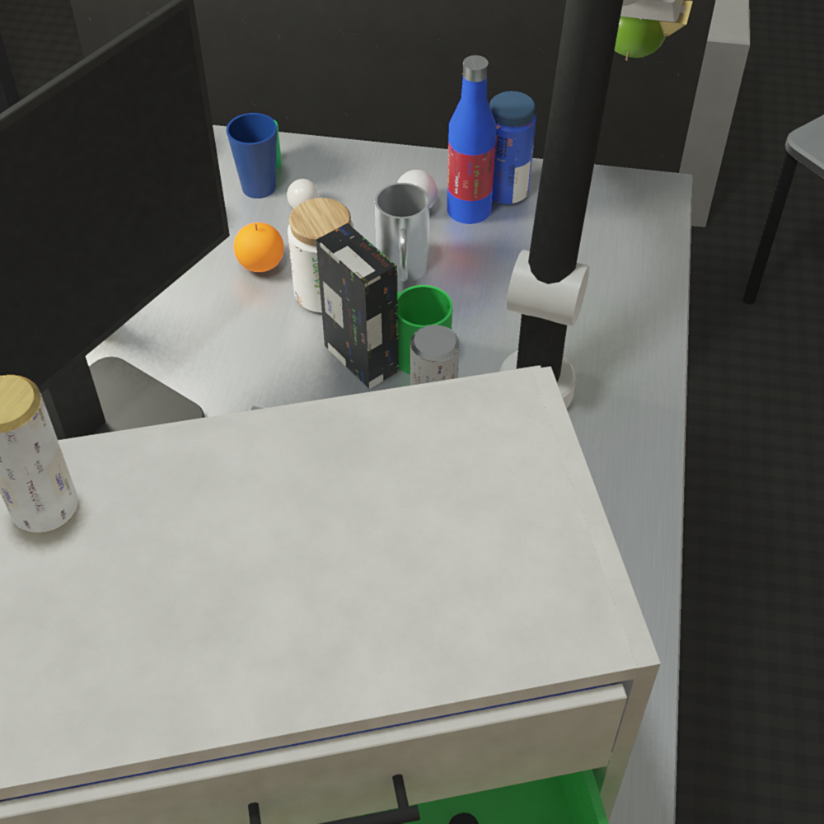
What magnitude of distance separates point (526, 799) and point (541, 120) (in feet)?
3.990

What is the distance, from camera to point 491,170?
158.1cm

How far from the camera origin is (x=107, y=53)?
112.1 centimetres

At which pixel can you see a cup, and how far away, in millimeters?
[254,152], 1593 millimeters

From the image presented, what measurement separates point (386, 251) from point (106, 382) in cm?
37.8

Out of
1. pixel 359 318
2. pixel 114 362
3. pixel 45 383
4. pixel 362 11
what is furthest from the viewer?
pixel 362 11

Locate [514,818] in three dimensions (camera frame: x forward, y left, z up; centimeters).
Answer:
(109.6, -9.2, -36.5)

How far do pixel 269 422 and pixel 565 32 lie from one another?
45.1 cm

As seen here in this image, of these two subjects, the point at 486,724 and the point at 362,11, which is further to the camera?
the point at 362,11

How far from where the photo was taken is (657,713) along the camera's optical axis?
118.3 cm

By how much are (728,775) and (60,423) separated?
1.351 metres

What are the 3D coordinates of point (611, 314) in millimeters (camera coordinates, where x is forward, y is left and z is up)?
(1524, -250, 122)

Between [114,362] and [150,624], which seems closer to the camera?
[150,624]

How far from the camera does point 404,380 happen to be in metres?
1.455

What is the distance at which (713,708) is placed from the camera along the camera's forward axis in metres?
2.180

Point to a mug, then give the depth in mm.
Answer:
[404, 231], 1482 mm

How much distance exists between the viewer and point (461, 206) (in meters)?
1.611

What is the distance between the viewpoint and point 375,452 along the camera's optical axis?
1.004 metres

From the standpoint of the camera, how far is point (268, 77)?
201.5cm
